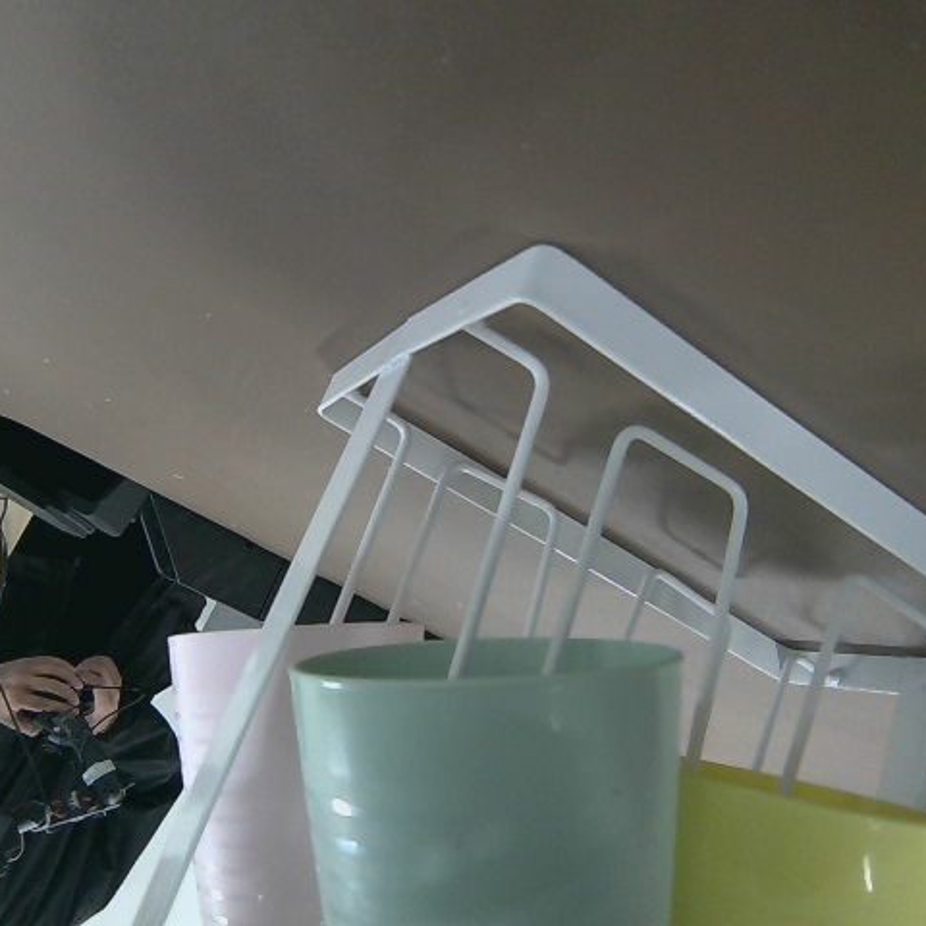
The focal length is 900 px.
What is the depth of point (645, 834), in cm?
15.0
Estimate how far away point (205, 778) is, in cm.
20.3
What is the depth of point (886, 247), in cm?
15.2
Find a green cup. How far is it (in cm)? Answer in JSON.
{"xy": [504, 795], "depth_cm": 14.1}
